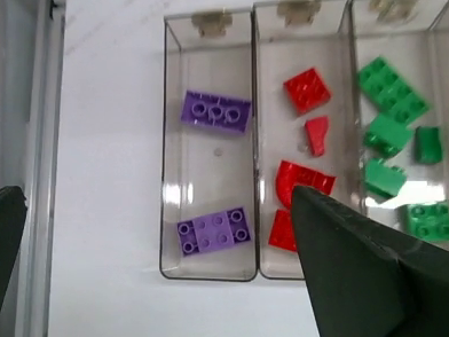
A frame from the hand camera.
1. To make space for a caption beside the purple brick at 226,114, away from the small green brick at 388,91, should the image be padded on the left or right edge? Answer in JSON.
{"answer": "left"}
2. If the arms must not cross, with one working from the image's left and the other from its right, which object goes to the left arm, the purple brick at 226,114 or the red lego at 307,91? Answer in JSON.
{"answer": "the purple brick"}
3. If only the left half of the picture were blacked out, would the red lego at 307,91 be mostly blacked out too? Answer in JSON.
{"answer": "no"}
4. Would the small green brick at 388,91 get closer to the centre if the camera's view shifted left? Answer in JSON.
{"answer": "no"}
